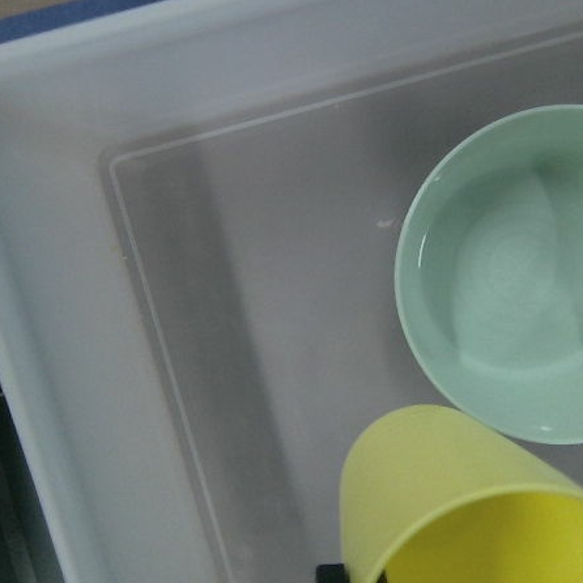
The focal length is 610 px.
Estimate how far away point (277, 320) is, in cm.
26.0
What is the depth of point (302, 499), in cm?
26.5
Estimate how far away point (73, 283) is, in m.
0.215
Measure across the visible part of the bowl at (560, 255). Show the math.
Real span ~ 12.3 cm
Edge pixels: (559, 106), (559, 442)
Span in the image = 442 - 106 = 336 px
